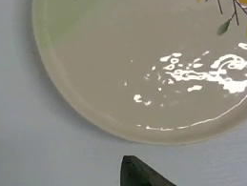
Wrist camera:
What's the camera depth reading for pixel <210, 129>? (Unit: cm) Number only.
30.7
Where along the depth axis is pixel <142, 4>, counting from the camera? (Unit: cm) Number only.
30.6
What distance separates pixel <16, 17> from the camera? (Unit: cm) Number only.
31.3
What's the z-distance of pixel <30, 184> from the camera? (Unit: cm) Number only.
31.4
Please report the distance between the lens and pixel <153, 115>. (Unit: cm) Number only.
30.6
